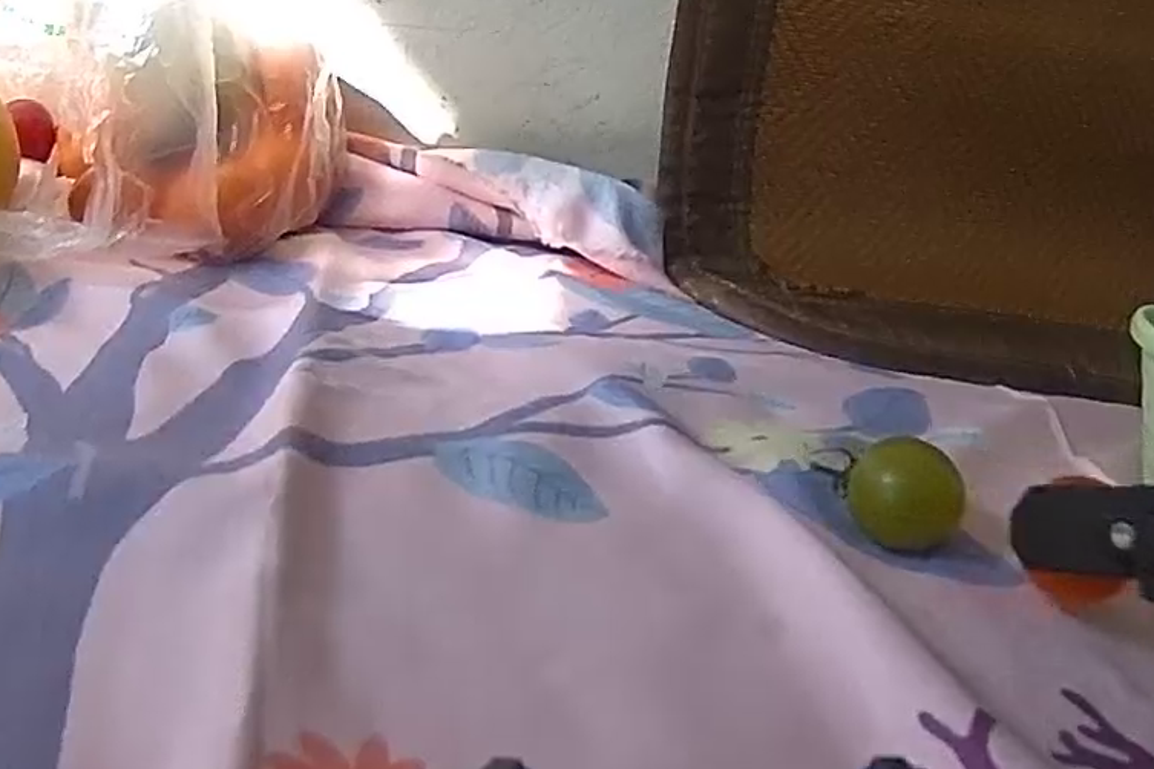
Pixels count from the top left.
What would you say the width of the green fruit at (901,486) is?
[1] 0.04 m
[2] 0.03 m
[2] 0.03 m
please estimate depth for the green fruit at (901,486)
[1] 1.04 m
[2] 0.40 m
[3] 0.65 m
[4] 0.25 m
[4] 0.25 m
